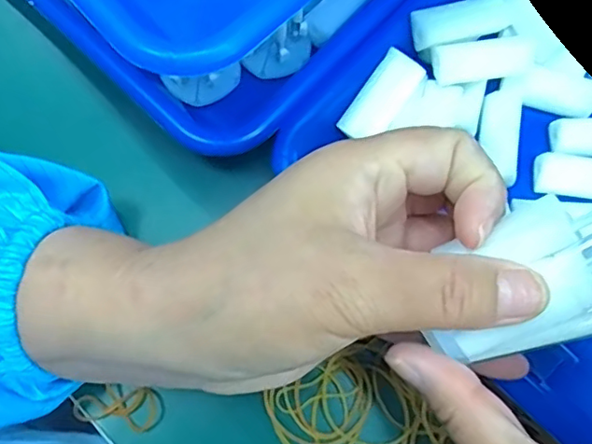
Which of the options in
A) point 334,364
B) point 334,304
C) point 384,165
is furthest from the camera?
point 334,364

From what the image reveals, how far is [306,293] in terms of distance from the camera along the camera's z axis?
0.17m

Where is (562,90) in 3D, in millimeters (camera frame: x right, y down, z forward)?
(129, -64, 282)

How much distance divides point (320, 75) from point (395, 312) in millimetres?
144

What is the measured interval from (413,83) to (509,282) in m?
0.14

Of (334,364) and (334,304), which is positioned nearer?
(334,304)

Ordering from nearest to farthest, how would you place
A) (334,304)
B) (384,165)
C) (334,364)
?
1. (334,304)
2. (384,165)
3. (334,364)

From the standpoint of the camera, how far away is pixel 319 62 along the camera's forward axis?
0.28m

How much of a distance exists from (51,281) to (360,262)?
0.343 feet

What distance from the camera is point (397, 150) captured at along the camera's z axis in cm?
18.8

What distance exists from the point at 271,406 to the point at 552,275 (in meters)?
0.14

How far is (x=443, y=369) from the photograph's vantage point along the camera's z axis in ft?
0.60

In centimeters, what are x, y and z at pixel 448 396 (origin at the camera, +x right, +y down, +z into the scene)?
(4.7, 5.4, 18.0)

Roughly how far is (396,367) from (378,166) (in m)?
0.07

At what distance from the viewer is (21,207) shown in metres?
0.21

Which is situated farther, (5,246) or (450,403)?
(5,246)

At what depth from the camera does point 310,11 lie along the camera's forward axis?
0.933ft

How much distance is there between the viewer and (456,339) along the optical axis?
187mm

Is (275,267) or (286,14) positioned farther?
(286,14)

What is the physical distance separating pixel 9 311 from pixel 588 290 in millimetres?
186

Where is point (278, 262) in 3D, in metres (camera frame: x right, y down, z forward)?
(-0.005, 0.012, 0.169)

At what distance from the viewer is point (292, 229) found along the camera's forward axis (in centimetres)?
17.3

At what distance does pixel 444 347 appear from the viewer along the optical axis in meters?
0.19
